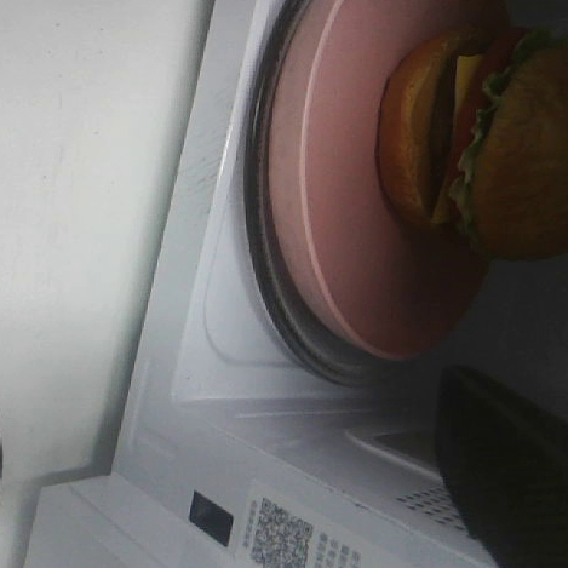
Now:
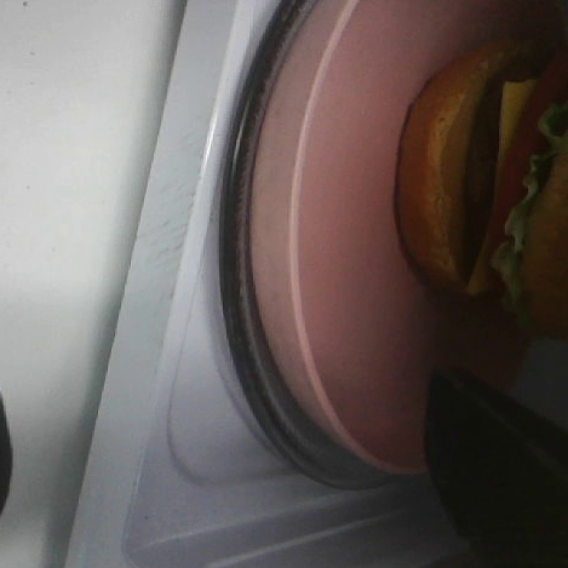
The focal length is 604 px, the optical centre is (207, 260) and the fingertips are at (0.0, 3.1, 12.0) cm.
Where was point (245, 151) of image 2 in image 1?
[264, 104]
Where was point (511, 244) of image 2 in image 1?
[463, 177]
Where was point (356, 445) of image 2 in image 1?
[356, 335]
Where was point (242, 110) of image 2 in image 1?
[262, 73]
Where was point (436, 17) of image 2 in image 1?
[408, 8]
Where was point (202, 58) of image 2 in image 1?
[229, 35]
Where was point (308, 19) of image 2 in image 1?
[311, 5]
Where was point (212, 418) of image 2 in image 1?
[237, 316]
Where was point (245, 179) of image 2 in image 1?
[263, 127]
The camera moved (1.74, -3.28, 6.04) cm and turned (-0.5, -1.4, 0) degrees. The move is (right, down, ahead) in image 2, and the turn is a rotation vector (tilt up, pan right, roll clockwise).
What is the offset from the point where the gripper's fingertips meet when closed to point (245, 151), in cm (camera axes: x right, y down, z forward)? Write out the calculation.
Same point in image 1: (264, 104)
Lens distortion: small
With the camera's turn undone = (264, 104) rotated by (0.5, 1.4, 0) degrees = (279, 98)
Parallax in y = 98 − 151 = -53 px
Pixels from centre = 98 − 260 = -162 px
Depth = (focal length × move down − pixels from centre × move ahead) ÷ parallax = (604 × (-3.28) − (-162) × 6.04) ÷ (-53) = (-1981.12 − (-978.48)) ÷ (-53) = -1002.64 ÷ (-53) = 18.9 cm
Right of the camera = (x − centre x) × depth ÷ focal length = (245 − 207) × 18.9 ÷ 604 = 1.2 cm
Down from the camera = (y − centre y) × depth ÷ focal length = (151 − 260) × 18.9 ÷ 604 = -3.4 cm
From the fingertips = (right, down, depth) − fingertips = (1.2, -3.4, 18.9) − (0.0, 3.1, 12.0) = (1.2, -6.5, 6.9) cm
Between the fingers? no
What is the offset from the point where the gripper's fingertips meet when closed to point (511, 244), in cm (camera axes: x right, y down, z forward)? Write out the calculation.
Same point in image 1: (463, 177)
Lens distortion: small
With the camera's turn undone = (463, 177) rotated by (0.5, 1.4, 0) degrees = (481, 171)
Parallax in y = 171 − 244 = -73 px
Pixels from centre = 171 − 260 = -89 px
Depth = (focal length × move down − pixels from centre × move ahead) ÷ parallax = (604 × (-3.28) − (-89) × 6.04) ÷ (-73) = (-1981.12 − (-537.56)) ÷ (-73) = -1443.56 ÷ (-73) = 19.8 cm
Right of the camera = (x − centre x) × depth ÷ focal length = (511 − 207) × 19.8 ÷ 604 = 10.0 cm
Down from the camera = (y − centre y) × depth ÷ focal length = (244 − 260) × 19.8 ÷ 604 = -0.5 cm
From the fingertips = (right, down, depth) − fingertips = (10.0, -0.5, 19.8) − (0.0, 3.1, 12.0) = (10.0, -3.6, 7.8) cm
Between the fingers? no
